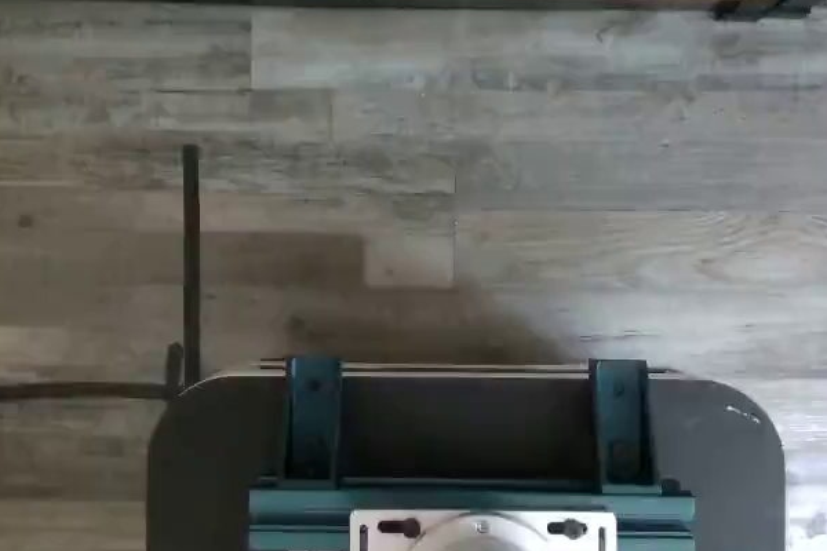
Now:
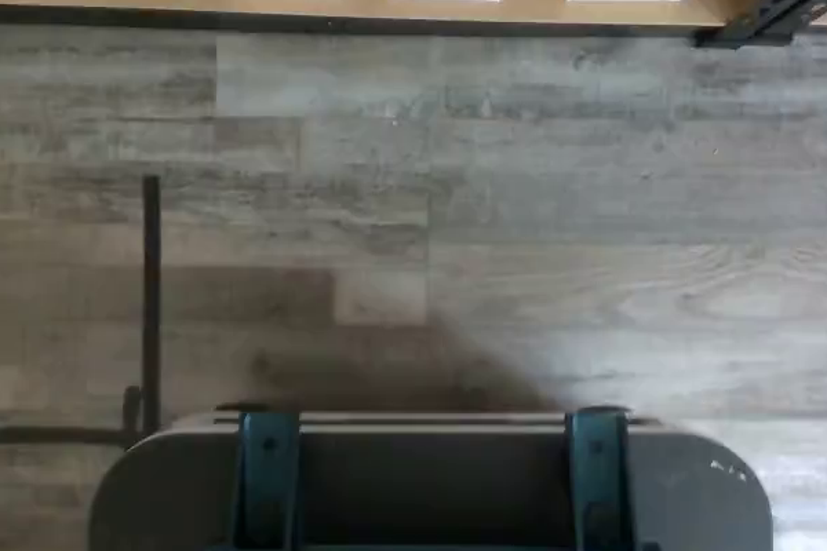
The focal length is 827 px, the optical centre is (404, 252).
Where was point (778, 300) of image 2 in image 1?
[793, 265]
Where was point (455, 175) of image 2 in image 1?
[481, 144]
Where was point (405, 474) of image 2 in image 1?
[439, 416]
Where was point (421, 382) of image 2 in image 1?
[447, 342]
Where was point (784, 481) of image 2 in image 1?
[799, 437]
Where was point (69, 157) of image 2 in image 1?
[112, 127]
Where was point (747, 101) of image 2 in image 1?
[766, 72]
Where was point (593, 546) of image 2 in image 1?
[615, 478]
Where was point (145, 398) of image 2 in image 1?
[186, 355]
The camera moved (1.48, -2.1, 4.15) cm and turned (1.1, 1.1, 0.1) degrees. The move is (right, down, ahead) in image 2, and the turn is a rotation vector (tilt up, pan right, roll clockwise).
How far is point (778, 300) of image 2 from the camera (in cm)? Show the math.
Same point in image 1: (793, 265)
Lens distortion: small
With the camera's turn undone = (793, 265) rotated by (-1.1, -1.1, -0.1) degrees = (774, 280)
Shift in y = 280 - 300 = -20 px
Pixels from centre = 280 - 252 = 28 px
Depth = (focal length * move down - pixels from centre * move ahead) / shift = (827 * (-2.1) - 28 * 4.15) / (-20) = (-1736.7 - 116.2) / (-20) = -1852.9 / (-20) = 92.6 cm
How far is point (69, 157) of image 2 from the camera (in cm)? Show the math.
Same point in image 1: (112, 127)
Lens distortion: small
With the camera's turn undone = (112, 127) rotated by (-1.1, -1.1, -0.1) degrees = (95, 143)
Shift in x = 95 - 69 = 26 px
Pixels from centre = 95 - 404 = -309 px
Depth = (focal length * move right - pixels from centre * move ahead) / shift = (827 * 1.48 - (-309) * 4.15) / 26 = (1223.96 - (-1282.35)) / 26 = 2506.31 / 26 = 96.4 cm
